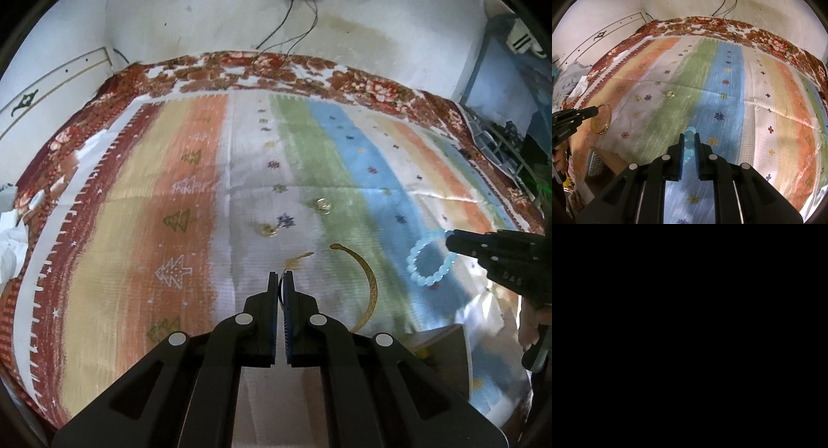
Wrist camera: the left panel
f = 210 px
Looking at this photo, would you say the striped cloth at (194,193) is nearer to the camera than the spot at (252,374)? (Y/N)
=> N.
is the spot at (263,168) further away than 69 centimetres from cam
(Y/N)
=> N.
